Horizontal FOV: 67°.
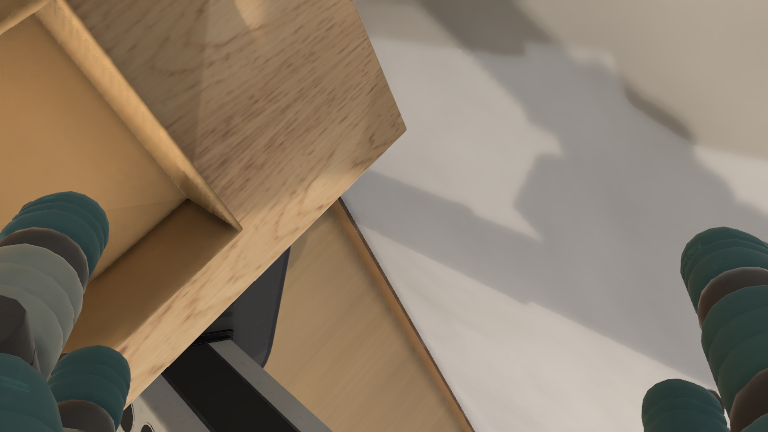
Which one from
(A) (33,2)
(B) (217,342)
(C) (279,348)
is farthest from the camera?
(C) (279,348)

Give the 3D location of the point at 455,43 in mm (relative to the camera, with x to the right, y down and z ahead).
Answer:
(89, -214, 720)

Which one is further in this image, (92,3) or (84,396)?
(92,3)

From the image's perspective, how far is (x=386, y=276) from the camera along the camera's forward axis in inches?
63.81

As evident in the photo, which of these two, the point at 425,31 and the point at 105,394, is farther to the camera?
the point at 425,31

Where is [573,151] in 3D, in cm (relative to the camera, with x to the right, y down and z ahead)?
(23.3, -7.9, 71.3)

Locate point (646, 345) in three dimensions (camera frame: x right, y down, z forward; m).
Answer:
(0.419, 0.207, 0.925)

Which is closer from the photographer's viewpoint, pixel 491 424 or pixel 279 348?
pixel 279 348

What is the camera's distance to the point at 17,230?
99 millimetres

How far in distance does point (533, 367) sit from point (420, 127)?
709 millimetres

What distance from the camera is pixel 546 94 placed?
0.675m

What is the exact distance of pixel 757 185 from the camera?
0.565 meters

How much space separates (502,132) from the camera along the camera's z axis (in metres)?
0.784

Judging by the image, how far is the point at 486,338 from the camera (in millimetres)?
1421

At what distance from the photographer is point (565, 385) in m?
1.287

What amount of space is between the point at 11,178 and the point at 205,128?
4.66 inches

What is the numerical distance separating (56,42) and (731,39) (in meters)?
0.497

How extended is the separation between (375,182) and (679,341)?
624mm

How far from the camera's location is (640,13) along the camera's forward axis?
0.520m

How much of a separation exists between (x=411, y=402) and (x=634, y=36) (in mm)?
1718

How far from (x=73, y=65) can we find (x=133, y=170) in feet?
0.233

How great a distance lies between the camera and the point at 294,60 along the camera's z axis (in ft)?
1.393

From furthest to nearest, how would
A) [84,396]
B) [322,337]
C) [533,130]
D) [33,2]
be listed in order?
1. [322,337]
2. [533,130]
3. [33,2]
4. [84,396]
